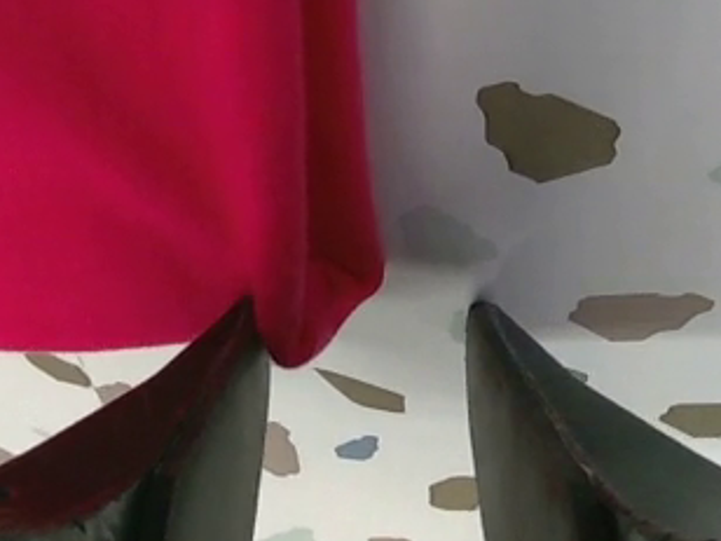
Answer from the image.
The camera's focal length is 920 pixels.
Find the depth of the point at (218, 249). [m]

0.137 meters.

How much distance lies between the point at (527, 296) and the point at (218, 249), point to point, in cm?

4.8 centimeters.

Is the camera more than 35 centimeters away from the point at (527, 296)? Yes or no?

No.

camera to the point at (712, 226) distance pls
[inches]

5.0 inches.

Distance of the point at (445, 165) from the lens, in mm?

127 millimeters.

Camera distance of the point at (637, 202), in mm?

126 millimeters.

